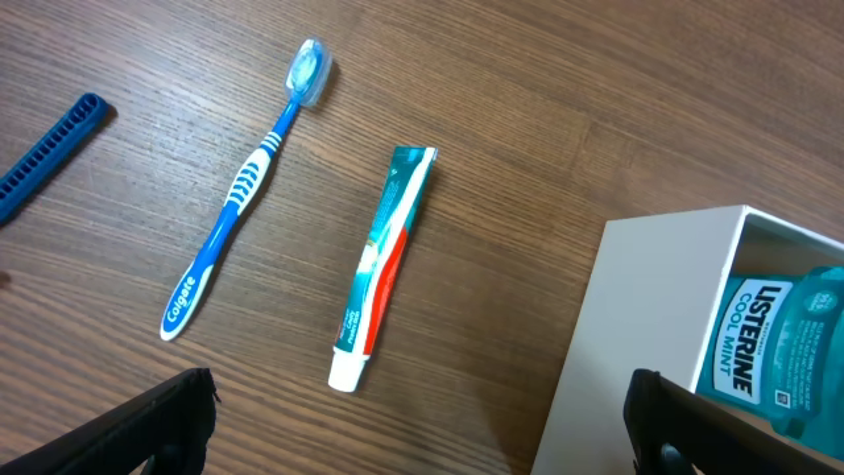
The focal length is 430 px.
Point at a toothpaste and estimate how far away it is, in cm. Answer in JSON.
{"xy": [380, 269], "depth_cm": 23.6}
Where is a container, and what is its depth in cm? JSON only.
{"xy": [620, 356], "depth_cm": 22.4}
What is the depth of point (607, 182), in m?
0.285
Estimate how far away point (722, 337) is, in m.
0.199
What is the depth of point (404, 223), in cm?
23.8
